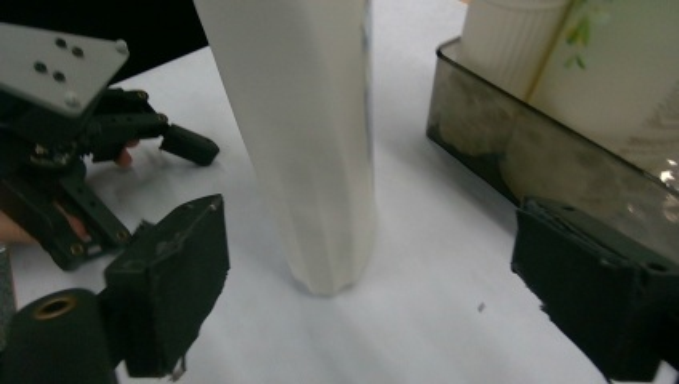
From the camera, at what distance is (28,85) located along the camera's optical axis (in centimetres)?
15.1

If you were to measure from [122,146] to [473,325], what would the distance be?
0.27 metres

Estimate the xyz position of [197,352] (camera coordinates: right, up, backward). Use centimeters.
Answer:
(-8.1, -9.3, -20.0)

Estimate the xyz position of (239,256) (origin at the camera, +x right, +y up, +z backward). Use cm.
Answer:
(-6.7, -4.4, -23.6)

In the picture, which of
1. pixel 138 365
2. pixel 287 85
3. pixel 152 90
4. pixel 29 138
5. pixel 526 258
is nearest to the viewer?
pixel 138 365

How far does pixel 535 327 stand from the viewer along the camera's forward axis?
0.638ft

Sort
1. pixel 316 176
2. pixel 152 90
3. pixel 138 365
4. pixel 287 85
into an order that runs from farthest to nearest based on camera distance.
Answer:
pixel 152 90 > pixel 316 176 > pixel 287 85 > pixel 138 365

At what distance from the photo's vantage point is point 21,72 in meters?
0.15

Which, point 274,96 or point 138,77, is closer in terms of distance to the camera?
point 274,96

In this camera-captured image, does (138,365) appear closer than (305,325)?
Yes

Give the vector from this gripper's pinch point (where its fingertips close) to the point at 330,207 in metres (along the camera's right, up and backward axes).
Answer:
(-0.012, 0.002, -0.043)

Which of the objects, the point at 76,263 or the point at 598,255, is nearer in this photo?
the point at 598,255

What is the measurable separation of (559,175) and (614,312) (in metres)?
0.16

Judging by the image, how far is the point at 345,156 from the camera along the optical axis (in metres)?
0.14

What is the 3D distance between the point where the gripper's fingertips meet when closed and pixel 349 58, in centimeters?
5.5

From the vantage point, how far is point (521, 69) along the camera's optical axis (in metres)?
0.20

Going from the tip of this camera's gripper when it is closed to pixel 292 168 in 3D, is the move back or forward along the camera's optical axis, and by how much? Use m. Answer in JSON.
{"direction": "forward", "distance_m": 0.026}

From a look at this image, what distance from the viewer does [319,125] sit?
4.87 inches

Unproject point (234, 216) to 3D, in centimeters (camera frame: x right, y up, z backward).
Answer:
(-7.6, -1.8, -25.6)

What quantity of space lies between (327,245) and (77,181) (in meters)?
0.15

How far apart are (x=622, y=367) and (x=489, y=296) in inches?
5.94

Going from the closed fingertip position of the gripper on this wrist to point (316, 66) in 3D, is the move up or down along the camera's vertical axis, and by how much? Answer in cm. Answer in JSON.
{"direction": "up", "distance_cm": 4.8}

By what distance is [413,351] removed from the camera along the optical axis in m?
0.19

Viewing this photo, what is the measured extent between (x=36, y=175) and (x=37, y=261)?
93 mm

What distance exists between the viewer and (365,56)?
5.17 inches

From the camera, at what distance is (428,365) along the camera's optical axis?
0.19 metres

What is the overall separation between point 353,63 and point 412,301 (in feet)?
0.48
